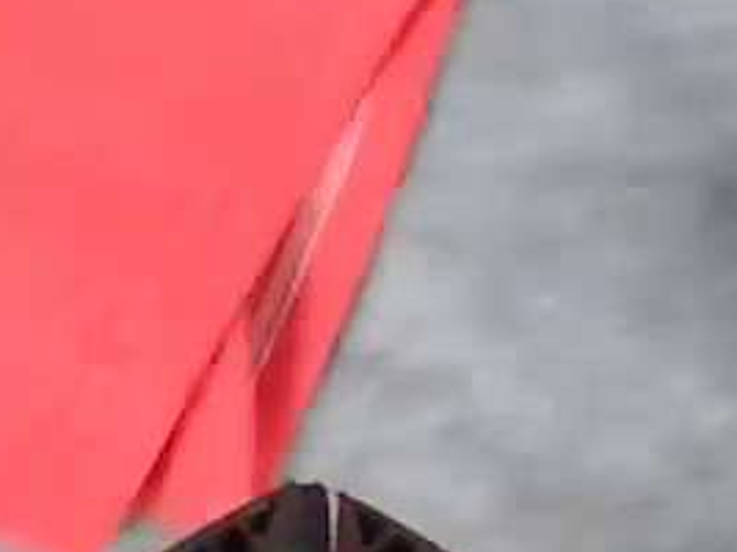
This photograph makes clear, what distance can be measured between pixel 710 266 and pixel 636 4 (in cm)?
5.0

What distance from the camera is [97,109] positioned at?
0.22 m

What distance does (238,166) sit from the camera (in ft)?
0.72

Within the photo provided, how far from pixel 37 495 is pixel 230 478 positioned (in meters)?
0.04

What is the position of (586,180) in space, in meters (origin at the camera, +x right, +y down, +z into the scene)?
(0.040, -0.017, 0.226)

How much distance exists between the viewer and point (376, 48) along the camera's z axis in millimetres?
219

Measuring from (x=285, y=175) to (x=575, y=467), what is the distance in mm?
79

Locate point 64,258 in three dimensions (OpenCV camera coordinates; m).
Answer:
(-0.054, -0.003, 0.222)

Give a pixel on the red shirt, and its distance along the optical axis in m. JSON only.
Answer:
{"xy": [1, 73], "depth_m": 0.215}

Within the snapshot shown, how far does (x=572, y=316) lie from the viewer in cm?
23.0

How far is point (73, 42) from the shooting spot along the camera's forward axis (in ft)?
0.70

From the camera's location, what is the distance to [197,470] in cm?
23.2

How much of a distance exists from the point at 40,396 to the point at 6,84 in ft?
0.18

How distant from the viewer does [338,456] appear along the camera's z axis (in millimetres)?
234

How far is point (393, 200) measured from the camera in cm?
22.4
